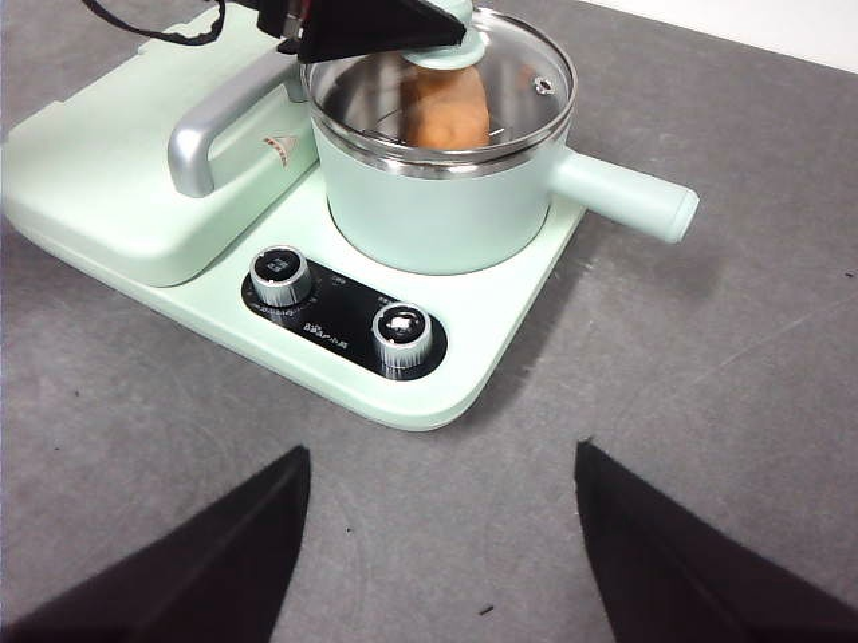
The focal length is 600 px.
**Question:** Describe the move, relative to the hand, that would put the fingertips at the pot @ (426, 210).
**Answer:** To get to the pot @ (426, 210): 0.8 cm left, 0.7 cm up and 23.0 cm forward.

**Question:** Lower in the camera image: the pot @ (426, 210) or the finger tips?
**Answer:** In the camera image, the finger tips appear lower than the pot @ (426, 210).

